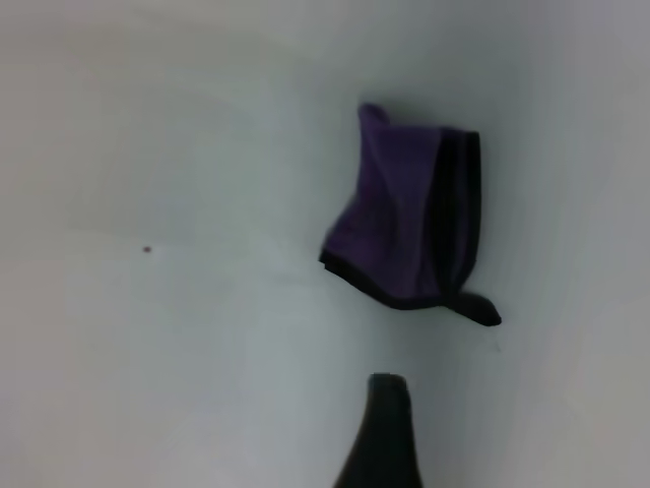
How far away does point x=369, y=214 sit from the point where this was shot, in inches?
15
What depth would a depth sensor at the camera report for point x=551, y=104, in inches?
15
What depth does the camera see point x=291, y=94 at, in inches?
15
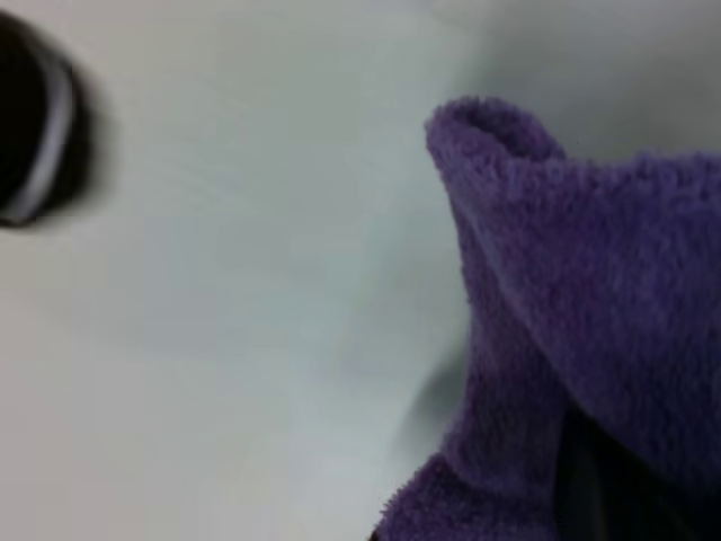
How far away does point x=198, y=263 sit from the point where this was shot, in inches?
7
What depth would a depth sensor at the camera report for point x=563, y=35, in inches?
6
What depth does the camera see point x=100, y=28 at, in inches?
6
